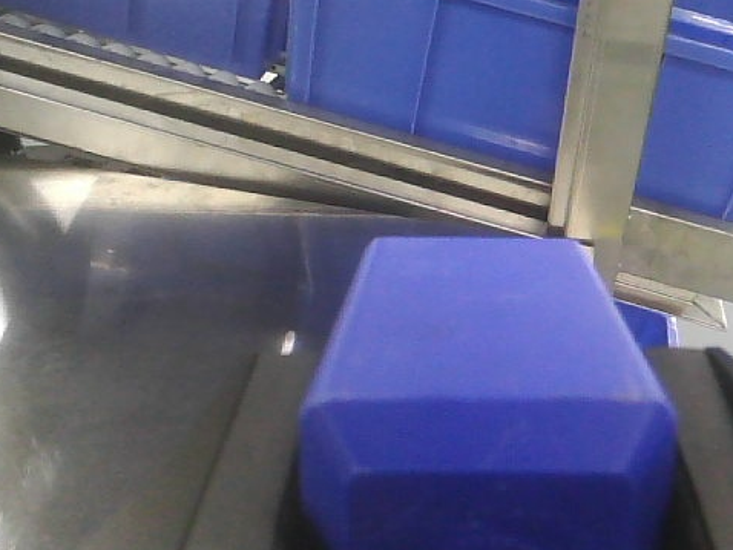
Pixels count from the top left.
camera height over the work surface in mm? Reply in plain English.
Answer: The camera is at 313 mm.
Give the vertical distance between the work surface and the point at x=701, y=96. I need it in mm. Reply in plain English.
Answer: It's 117 mm up.
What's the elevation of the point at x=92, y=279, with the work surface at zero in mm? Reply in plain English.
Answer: It's 0 mm up.
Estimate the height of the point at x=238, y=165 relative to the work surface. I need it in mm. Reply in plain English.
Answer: Its height is 18 mm.
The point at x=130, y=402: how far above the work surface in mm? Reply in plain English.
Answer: It's 0 mm up.
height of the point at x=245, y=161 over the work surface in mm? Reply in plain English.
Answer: Its height is 22 mm.
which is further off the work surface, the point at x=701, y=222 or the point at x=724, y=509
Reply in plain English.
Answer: The point at x=724, y=509 is higher.
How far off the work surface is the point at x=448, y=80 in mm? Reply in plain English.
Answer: It's 98 mm up.
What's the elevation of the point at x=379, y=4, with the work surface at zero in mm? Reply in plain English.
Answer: Its height is 156 mm.
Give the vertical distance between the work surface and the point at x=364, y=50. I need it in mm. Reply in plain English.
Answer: Its height is 115 mm.
